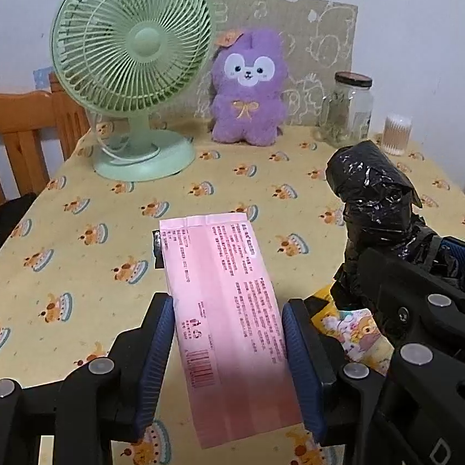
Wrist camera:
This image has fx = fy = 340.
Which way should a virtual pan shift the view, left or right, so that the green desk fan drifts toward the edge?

right

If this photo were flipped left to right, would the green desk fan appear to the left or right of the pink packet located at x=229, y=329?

right

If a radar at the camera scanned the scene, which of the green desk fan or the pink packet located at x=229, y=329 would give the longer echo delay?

the green desk fan

